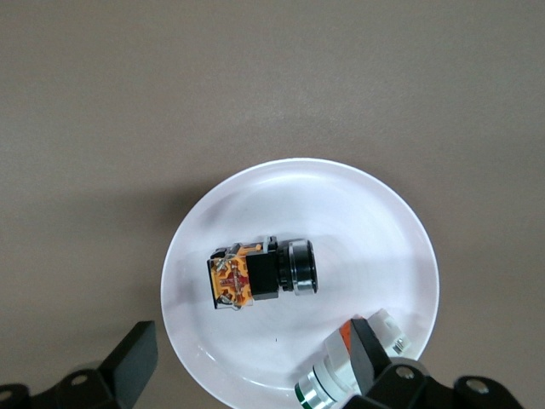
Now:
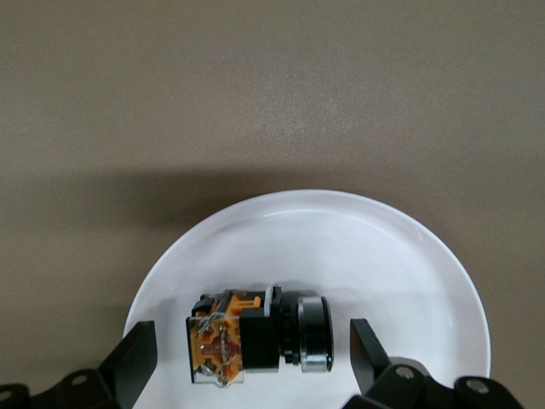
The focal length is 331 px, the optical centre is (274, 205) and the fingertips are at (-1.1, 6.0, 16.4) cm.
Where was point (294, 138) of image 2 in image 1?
[276, 123]
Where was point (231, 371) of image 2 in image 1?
[243, 298]
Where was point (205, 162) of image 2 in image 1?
[211, 147]
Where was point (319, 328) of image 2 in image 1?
[305, 262]
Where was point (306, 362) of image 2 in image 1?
[297, 287]
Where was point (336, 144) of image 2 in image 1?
[309, 125]
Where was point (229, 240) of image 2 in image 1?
[234, 204]
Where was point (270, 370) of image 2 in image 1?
[272, 295]
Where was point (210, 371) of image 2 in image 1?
[228, 299]
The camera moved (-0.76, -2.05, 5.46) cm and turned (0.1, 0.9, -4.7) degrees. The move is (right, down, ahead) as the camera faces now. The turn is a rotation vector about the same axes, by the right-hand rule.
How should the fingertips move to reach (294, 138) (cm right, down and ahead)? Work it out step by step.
Same point in image 1: (276, 123)
Lens distortion: small
Without the rotation = (276, 123) rotated by (-0.1, -0.9, 4.7) degrees = (277, 124)
Shift in x = 277 - 294 = -17 px
Pixels from centre = 277 - 274 = 3 px
Depth = (focal length * move right - pixels from centre * move ahead) / shift = (331 * (-0.76) - 3 * 5.46) / (-17) = (-251.56 - 16.38) / (-17) = -267.94 / (-17) = 15.8 cm
Right of the camera = (x - centre x) * depth / focal length = (294 - 274) * 15.8 / 331 = 1.0 cm
Down from the camera = (y - centre y) * depth / focal length = (138 - 205) * 15.8 / 331 = -3.2 cm
From the fingertips = (right, down, depth) - fingertips = (1.0, -3.2, 15.8) - (-1.1, 6.0, 16.4) = (2.1, -9.2, -0.6) cm
Between the fingers? no
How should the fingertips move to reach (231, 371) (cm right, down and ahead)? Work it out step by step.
Same point in image 1: (243, 298)
Lens distortion: small
Without the rotation = (243, 298) rotated by (-0.1, -0.9, 4.7) degrees = (230, 296)
Shift in y = 296 - 371 = -75 px
Pixels from centre = 296 - 205 = 91 px
Depth = (focal length * move down - pixels from centre * move ahead) / shift = (331 * (-2.05) - 91 * 5.46) / (-75) = (-678.55 - 496.86) / (-75) = -1175.41 / (-75) = 15.7 cm
Right of the camera = (x - centre x) * depth / focal length = (231 - 274) * 15.7 / 331 = -2.0 cm
Down from the camera = (y - centre y) * depth / focal length = (371 - 205) * 15.7 / 331 = 7.9 cm
From the fingertips = (right, down, depth) - fingertips = (-2.0, 7.9, 15.7) - (-1.1, 6.0, 16.4) = (-0.9, 1.9, -0.7) cm
Between the fingers? no
